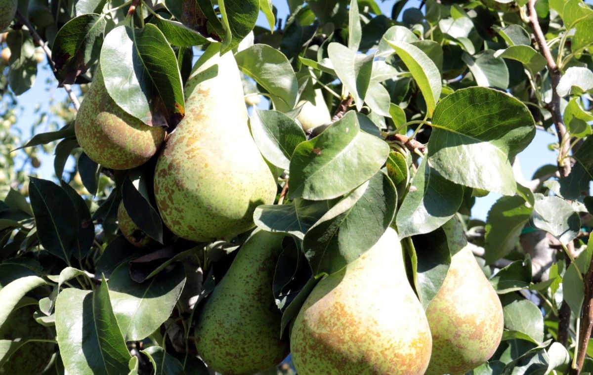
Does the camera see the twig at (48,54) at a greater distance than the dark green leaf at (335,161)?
Yes
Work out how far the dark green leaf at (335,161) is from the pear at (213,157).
0.07 metres
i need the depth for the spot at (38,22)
0.78 metres
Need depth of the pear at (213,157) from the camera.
0.50 metres
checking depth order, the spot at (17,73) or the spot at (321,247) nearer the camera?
The spot at (321,247)
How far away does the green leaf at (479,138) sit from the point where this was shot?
0.51 metres
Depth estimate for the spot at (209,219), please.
0.50 metres
